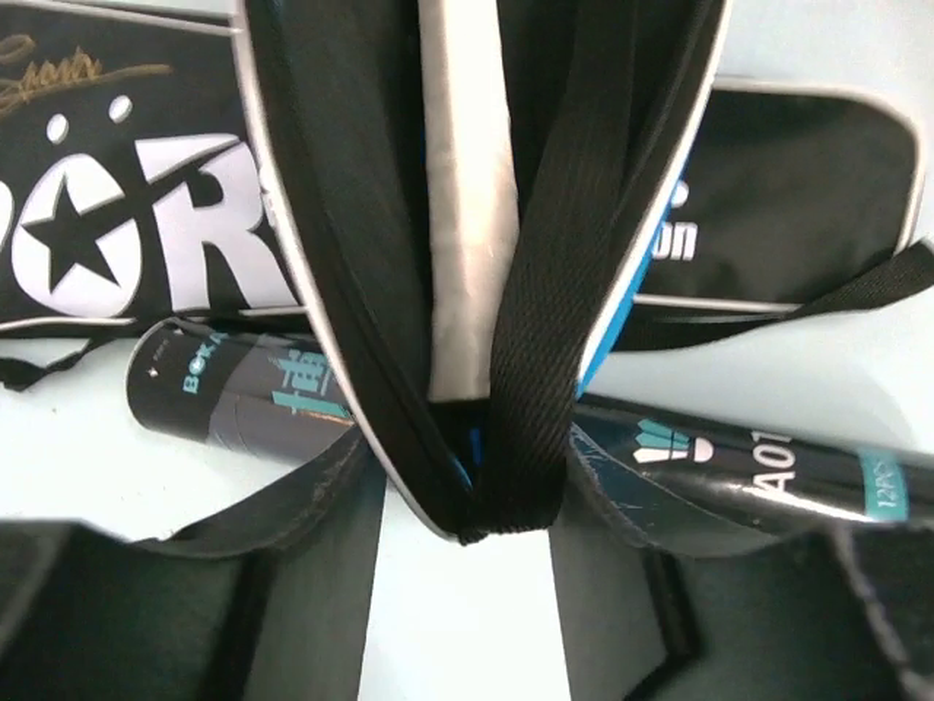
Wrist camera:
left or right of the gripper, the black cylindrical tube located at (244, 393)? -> left
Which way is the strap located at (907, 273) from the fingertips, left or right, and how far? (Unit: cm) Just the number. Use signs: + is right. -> 18.5
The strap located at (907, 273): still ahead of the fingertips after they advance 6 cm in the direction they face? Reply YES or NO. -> YES.
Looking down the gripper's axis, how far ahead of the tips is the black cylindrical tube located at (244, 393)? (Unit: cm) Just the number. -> 8.1
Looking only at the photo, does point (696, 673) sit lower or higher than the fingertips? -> Lower.
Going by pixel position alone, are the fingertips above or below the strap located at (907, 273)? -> Below.
